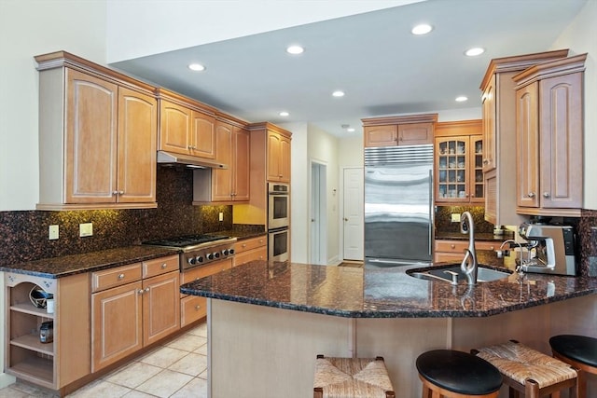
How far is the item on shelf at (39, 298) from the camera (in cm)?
252.3
